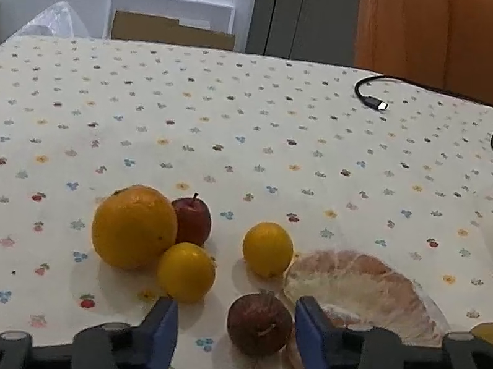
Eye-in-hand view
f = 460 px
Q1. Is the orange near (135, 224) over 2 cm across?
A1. yep

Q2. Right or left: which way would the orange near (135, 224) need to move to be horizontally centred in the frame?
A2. right

